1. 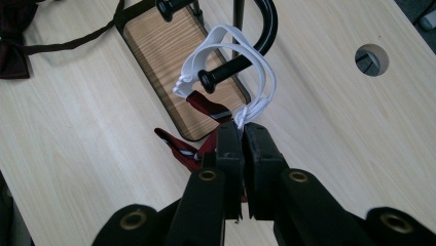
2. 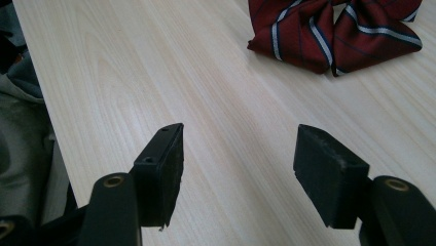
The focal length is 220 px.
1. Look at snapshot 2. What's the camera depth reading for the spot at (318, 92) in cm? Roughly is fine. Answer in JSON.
{"answer_cm": 18}
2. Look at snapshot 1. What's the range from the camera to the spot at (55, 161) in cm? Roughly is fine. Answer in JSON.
{"answer_cm": 29}
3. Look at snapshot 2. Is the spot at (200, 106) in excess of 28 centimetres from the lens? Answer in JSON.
{"answer": false}
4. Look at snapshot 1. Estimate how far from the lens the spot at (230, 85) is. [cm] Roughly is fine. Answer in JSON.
{"answer_cm": 30}
